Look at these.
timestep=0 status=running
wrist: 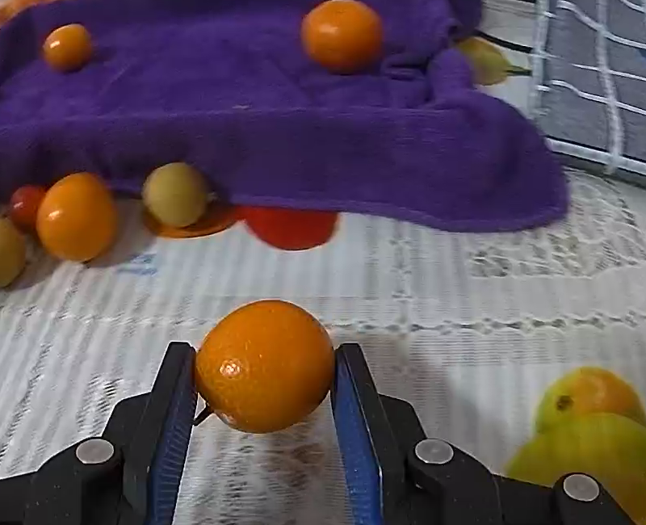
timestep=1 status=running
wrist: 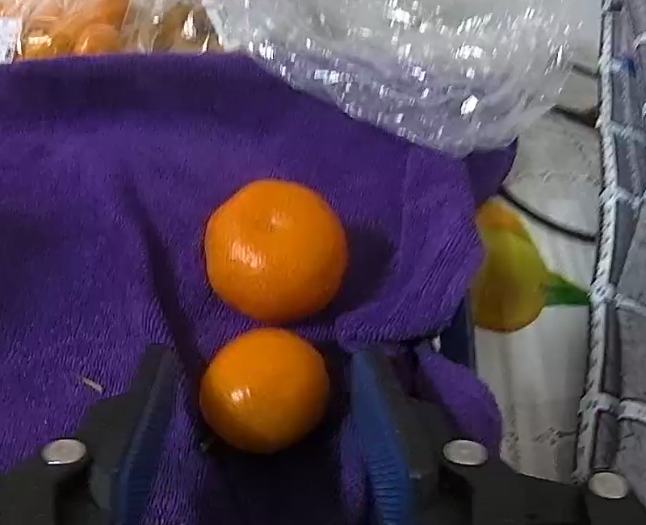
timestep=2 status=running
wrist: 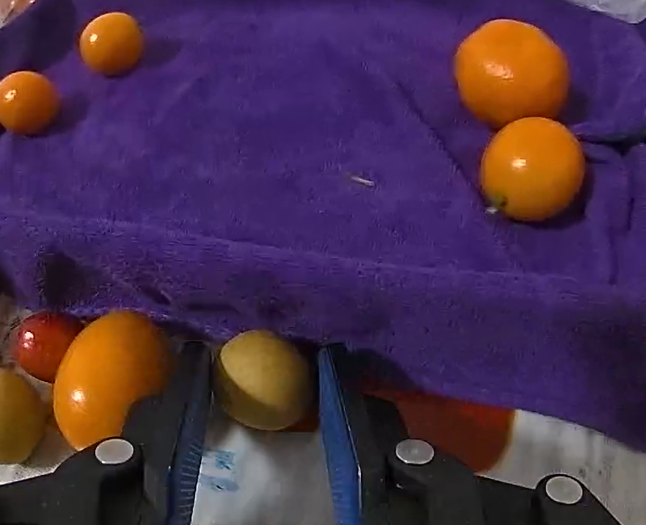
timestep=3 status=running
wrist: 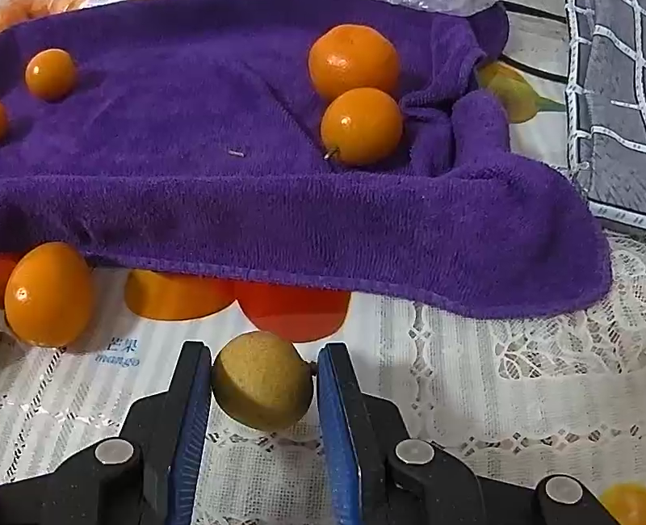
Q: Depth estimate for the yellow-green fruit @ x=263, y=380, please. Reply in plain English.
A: The yellow-green fruit @ x=263, y=380 sits about 11.0 cm away.
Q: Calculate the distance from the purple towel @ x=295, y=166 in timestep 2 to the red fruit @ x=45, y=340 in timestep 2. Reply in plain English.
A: 10.2 cm
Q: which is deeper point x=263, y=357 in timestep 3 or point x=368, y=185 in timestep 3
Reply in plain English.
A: Point x=368, y=185 in timestep 3, by depth.
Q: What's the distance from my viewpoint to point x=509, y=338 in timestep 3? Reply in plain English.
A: Close to 15.0 cm.
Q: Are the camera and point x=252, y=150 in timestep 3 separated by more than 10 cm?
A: yes
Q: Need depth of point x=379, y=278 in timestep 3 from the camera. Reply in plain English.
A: Estimated at 16.2 cm.
